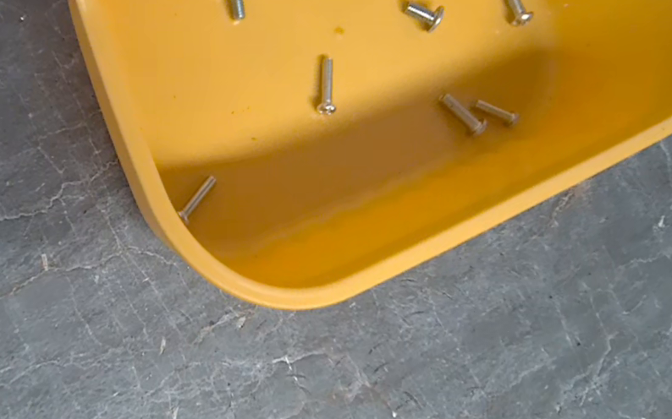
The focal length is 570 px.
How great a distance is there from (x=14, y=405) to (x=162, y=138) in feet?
0.35

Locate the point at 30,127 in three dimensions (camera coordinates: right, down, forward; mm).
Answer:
(-111, -29, 188)

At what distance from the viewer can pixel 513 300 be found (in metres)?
0.30

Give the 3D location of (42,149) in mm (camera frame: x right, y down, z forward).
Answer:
(-107, -21, 190)

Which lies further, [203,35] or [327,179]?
[327,179]

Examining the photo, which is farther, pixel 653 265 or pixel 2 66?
pixel 653 265

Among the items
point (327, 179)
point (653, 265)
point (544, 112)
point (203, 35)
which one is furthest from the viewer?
point (653, 265)

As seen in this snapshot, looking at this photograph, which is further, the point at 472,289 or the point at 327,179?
the point at 472,289

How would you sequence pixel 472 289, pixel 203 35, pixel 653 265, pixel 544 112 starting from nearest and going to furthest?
pixel 203 35, pixel 472 289, pixel 544 112, pixel 653 265

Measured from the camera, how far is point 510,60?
12.24 inches

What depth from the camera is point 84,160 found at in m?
0.20

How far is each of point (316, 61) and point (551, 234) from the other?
0.14m

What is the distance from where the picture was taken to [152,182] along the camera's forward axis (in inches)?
5.77

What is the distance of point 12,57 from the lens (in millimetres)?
186

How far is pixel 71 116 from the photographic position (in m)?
0.20

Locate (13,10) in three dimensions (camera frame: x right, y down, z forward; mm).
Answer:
(-119, -71, 188)

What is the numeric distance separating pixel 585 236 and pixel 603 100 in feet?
0.21

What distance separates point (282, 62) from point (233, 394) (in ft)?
0.42

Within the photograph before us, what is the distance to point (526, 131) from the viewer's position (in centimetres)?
30.6

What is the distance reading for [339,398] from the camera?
0.25m

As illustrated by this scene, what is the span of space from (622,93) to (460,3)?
3.11 inches

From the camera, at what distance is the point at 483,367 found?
0.949 feet

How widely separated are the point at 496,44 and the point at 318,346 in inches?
6.43
